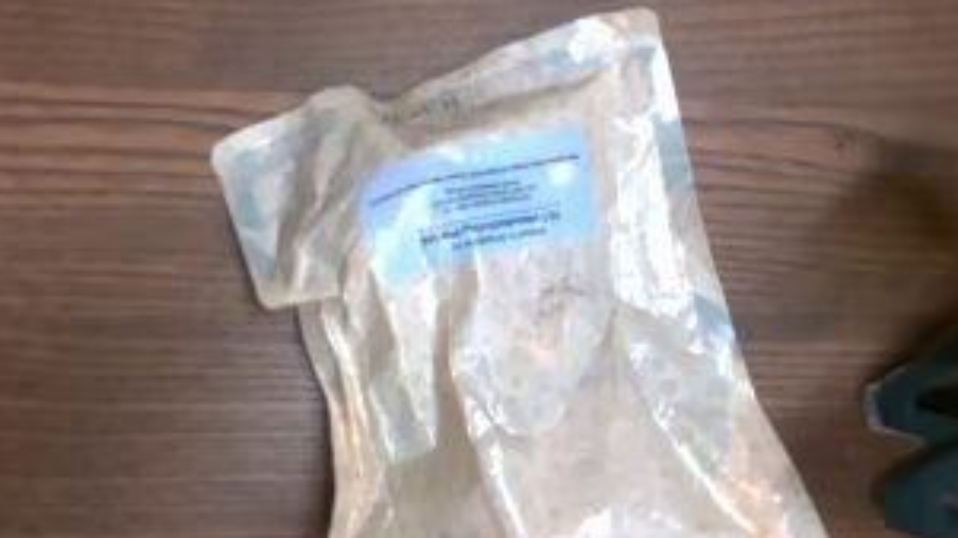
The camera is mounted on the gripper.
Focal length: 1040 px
> What is the maximum extent of the label at (482, 198)? Tell me briefly.
Estimated 72 millimetres.
> Before the grasp: does the label at (482, 198) fit within a 15 millimetres grip aperture?
No.
> Guess how far the label at (482, 198) is from the lens. Tell me briefly.
I'd say 306 millimetres.
